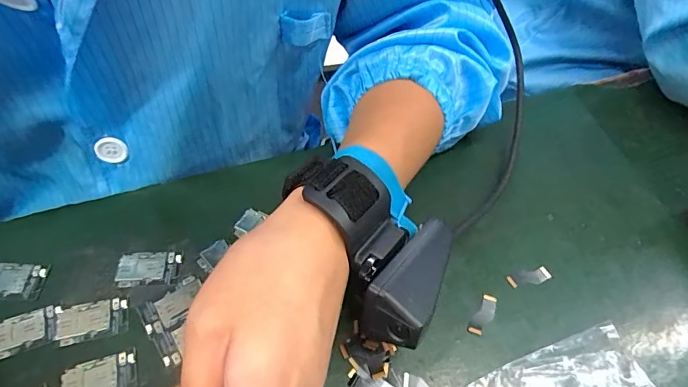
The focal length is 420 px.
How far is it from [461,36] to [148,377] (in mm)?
275

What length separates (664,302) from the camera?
0.868ft

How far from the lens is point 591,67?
0.513 m

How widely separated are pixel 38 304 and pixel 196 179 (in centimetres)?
12.0

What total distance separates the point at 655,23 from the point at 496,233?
0.208 m

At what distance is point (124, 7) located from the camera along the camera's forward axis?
0.224 meters

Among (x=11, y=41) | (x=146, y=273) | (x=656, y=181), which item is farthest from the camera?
(x=656, y=181)

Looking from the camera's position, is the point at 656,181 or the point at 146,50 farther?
the point at 656,181

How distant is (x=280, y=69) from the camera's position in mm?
292

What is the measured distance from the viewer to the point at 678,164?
32.9 cm

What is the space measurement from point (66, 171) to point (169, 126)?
92 mm

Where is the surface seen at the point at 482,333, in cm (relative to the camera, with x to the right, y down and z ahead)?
(8.2, 8.3, 25.1)

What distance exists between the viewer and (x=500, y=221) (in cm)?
28.9

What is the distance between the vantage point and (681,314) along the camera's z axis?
26.1 cm

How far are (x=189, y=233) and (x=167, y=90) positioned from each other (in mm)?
92

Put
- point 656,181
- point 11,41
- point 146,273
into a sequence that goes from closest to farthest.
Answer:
point 11,41
point 146,273
point 656,181

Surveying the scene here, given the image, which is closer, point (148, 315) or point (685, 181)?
point (148, 315)

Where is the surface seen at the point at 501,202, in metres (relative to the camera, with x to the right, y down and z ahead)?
(0.110, 0.006, 0.296)

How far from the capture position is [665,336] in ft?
0.835

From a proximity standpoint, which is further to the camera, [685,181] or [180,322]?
[685,181]

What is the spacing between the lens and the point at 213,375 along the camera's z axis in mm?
165

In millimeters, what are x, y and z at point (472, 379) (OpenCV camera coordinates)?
(72, 104, 238)

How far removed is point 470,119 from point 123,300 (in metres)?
0.251
